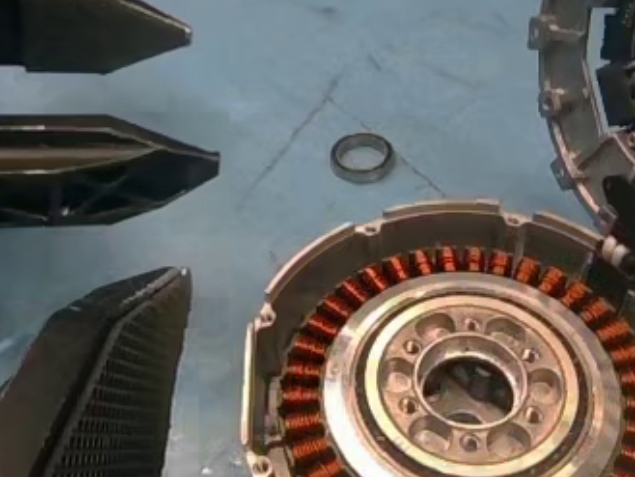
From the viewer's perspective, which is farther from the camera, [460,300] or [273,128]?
[273,128]

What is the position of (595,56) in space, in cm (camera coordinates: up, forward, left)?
(4.3, 17.5, -6.5)

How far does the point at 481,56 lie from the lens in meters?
0.286

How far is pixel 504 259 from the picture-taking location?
18.3cm

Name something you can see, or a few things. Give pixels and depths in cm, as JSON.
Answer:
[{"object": "silver hub", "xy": [479, 398], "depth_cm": 16.4}]

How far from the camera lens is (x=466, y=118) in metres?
0.263

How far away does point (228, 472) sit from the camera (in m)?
0.182

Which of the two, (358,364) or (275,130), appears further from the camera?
(275,130)

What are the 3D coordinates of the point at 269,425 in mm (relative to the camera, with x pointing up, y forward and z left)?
(-39, 161, 10)

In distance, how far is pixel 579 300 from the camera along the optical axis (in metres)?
0.173

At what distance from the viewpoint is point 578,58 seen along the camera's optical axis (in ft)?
0.581

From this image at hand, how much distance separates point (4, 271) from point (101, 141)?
0.084 m

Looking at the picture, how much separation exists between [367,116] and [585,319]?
122 mm

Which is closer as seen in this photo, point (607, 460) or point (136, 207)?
point (607, 460)

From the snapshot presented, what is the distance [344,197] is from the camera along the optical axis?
0.790 feet

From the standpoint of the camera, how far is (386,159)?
25.1cm

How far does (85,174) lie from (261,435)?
0.220ft

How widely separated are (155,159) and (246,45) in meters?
0.140
